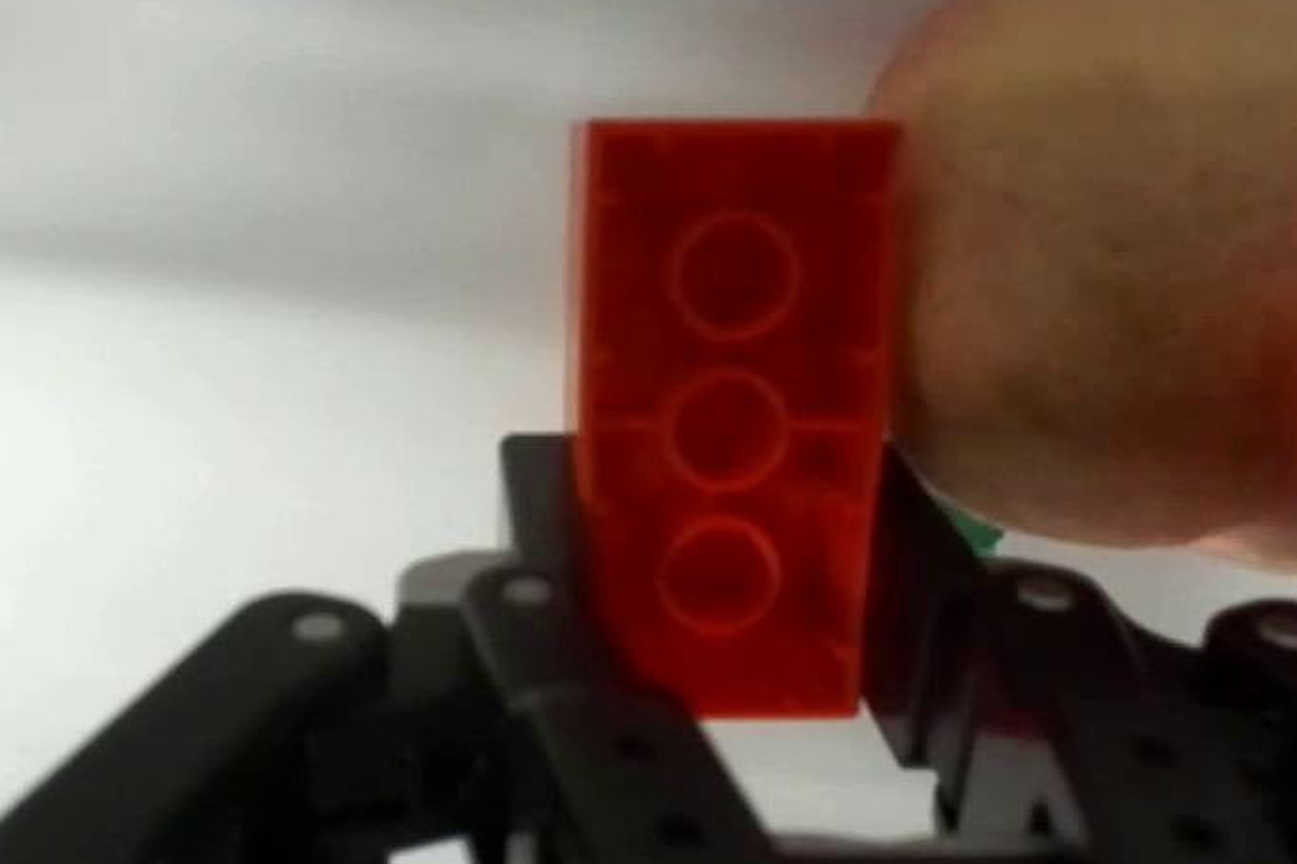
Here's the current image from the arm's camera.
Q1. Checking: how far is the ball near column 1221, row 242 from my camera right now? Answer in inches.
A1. Roughly 5.1 inches

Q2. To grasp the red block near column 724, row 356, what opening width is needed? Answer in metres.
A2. Roughly 0.033 metres

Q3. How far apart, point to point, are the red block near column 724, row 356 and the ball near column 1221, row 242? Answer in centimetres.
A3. Roughly 4.7 centimetres

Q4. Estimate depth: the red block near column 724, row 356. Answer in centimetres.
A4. Roughly 14.3 centimetres

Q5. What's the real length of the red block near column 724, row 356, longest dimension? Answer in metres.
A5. Roughly 0.062 metres

